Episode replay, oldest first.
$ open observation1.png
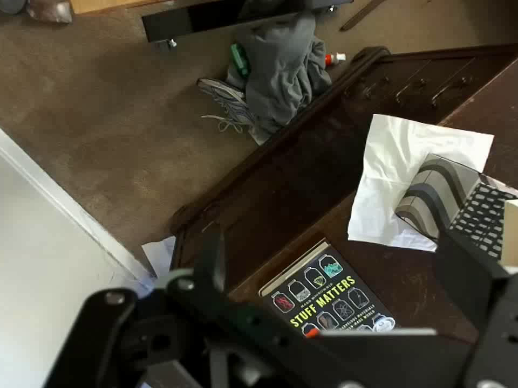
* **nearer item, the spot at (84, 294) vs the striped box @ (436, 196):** The striped box @ (436, 196).
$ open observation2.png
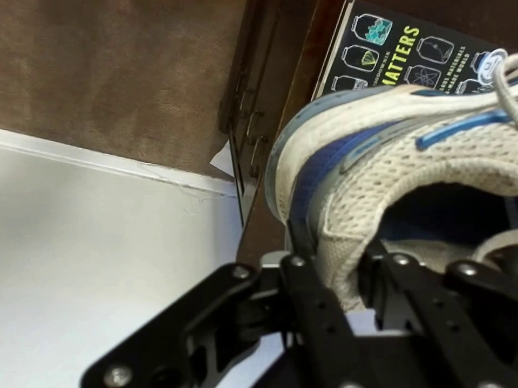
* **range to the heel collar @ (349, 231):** 139 mm.
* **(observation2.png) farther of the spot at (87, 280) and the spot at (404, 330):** The spot at (87, 280).
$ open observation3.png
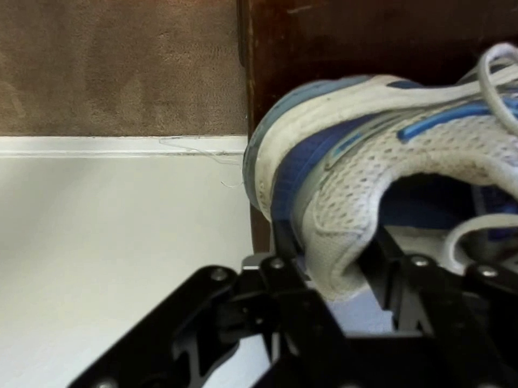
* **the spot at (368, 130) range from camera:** 162 mm.
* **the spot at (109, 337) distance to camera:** 568 mm.
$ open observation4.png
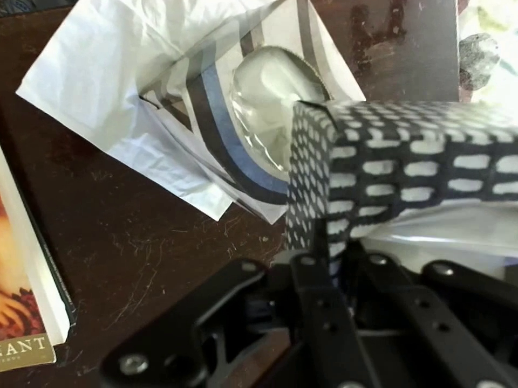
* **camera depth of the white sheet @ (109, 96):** 336 mm.
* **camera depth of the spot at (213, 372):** 98 mm.
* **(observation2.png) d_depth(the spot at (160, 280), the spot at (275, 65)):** 279 mm.
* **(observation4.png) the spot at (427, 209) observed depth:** 135 mm.
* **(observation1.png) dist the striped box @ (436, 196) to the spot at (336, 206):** 150 mm.
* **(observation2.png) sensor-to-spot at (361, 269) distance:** 146 mm.
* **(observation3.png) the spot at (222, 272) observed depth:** 119 mm.
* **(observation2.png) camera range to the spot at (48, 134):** 1286 mm.
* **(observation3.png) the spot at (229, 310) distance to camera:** 115 mm.
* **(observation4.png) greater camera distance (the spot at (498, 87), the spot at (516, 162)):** The spot at (498, 87).
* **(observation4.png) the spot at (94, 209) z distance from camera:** 360 mm.
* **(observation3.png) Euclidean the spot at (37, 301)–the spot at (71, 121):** 594 mm.
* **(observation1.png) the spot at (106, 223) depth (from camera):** 1442 mm.
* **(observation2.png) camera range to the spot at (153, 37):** 1171 mm.
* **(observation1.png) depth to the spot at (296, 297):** 660 mm.
